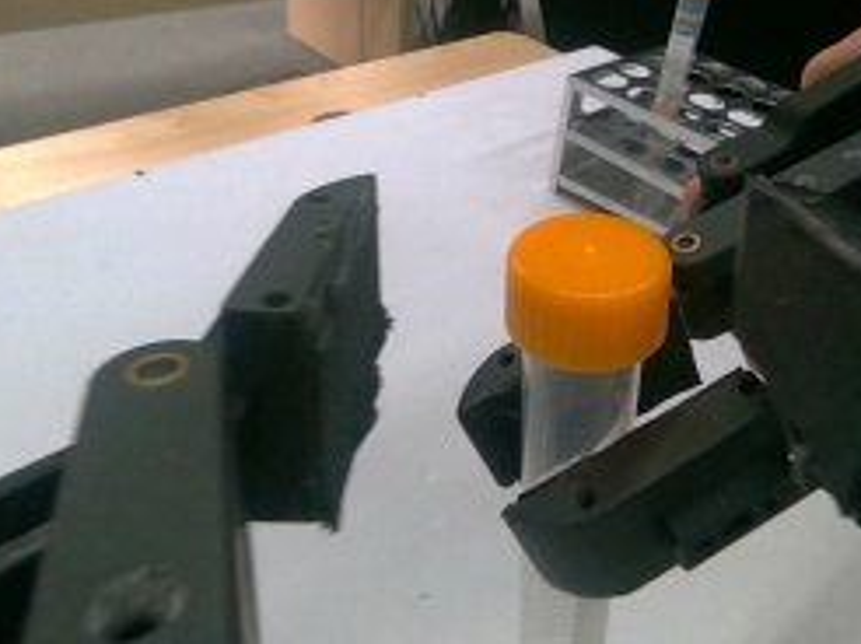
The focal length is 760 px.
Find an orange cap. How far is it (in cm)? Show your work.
Pixel: (589, 264)
Edges: (509, 292), (666, 292)
Span in the image = 666 - 509 = 157 px
True span: about 1.9 cm
Depth = focal length * true span / span in the image = 760 * 1.9 / 157 = 9.2 cm
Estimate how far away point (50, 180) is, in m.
0.44
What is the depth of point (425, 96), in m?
0.54
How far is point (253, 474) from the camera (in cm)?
7.5
